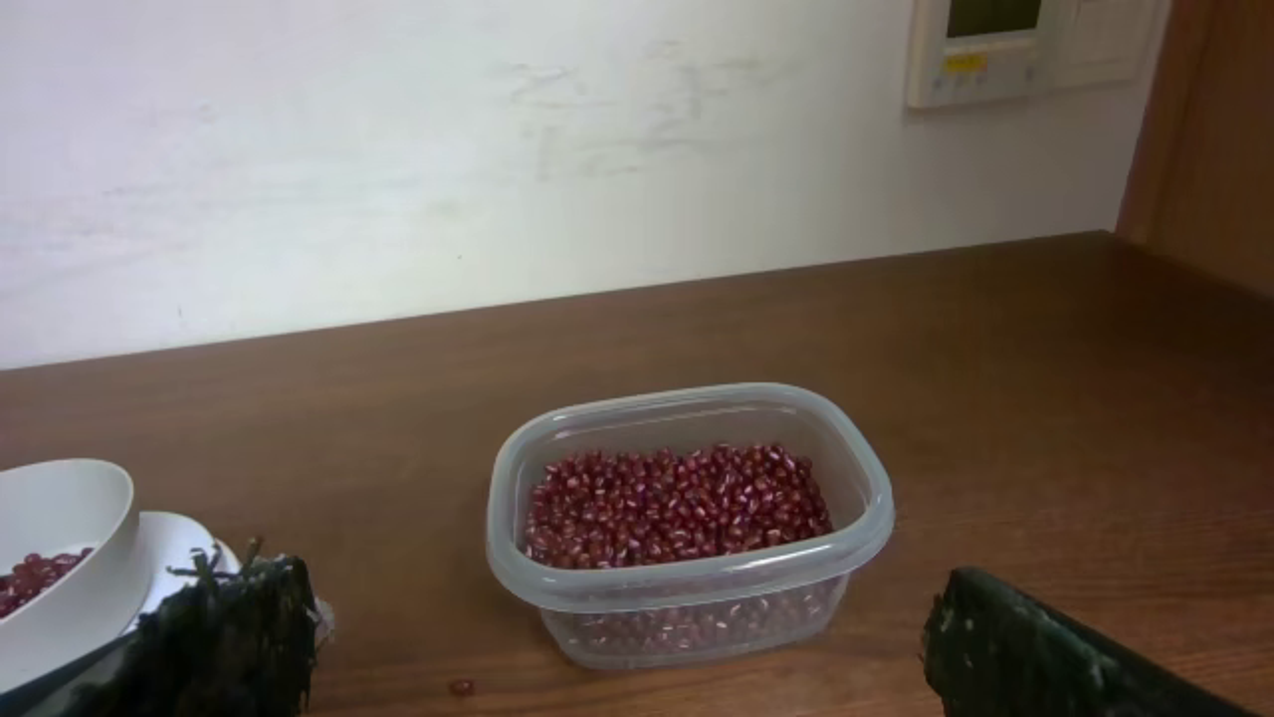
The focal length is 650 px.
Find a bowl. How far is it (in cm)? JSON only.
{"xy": [709, 608], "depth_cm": 24.7}
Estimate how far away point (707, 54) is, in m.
0.540
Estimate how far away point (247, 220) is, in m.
0.561
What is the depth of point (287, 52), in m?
0.505
